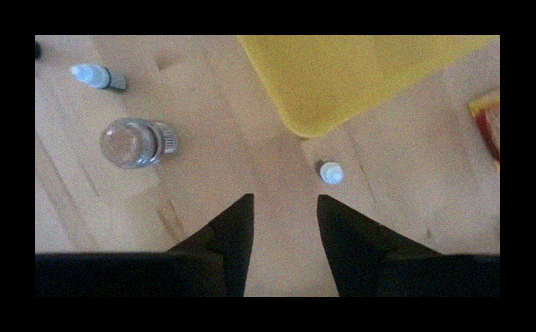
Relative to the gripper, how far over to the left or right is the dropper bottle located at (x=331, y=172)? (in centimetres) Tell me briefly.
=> About 3.9 centimetres to the right, I think.
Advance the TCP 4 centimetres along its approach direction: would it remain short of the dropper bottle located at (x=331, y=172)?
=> Yes.
